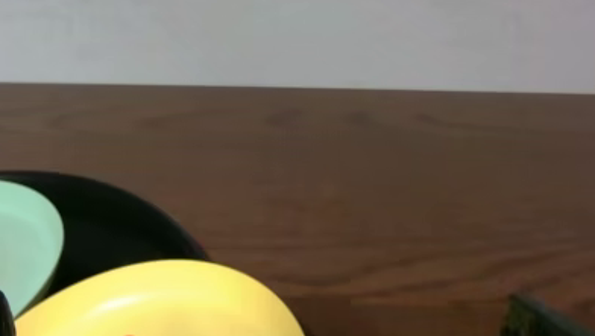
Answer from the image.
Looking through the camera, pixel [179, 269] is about 28.7 cm away.
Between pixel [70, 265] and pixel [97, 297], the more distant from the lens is pixel [70, 265].
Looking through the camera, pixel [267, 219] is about 39.4 cm away.
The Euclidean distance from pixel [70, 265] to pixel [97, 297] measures 6.1 cm.
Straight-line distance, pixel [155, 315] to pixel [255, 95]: 36.3 cm.
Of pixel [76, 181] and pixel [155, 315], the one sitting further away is pixel [76, 181].
